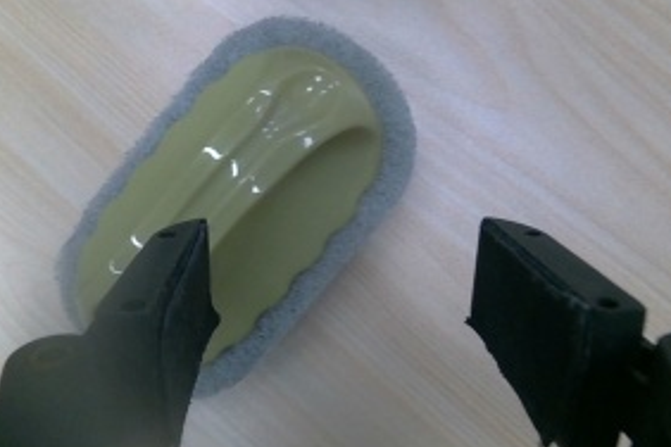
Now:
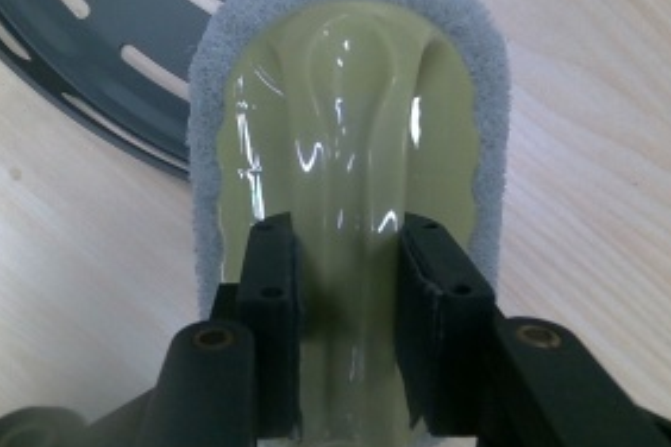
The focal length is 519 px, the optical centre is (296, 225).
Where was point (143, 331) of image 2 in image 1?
[98, 158]
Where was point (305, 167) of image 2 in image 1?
moved
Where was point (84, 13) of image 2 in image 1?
out of view
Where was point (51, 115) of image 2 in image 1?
out of view
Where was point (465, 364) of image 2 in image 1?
on the gripper
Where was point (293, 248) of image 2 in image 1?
on the gripper
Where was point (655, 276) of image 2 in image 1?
out of view
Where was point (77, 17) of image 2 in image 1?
out of view
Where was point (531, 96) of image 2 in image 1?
out of view
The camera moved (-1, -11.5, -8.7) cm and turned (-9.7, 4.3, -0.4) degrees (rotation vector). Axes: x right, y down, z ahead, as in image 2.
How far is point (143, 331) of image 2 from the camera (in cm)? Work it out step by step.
In image 1: (98, 158)
Lens distortion: small
With the camera's turn undone = (98, 158) rotated by (9.7, -4.3, 0.4) degrees = (44, 60)
Disparity in y = 60 - 331 = -271 px
Pixels from centre = 60 - 225 = -165 px
Depth = (focal length * move down - pixels from centre * move ahead) / disparity = (519 * (-11.5) - (-165) * (-8.7)) / (-271) = (-5968.5 - 1435.5) / (-271) = -7404 / (-271) = 27.3 cm
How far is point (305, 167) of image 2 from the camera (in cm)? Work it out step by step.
In image 1: it moved, so can't triangulate
Depth ~ 9.9 cm
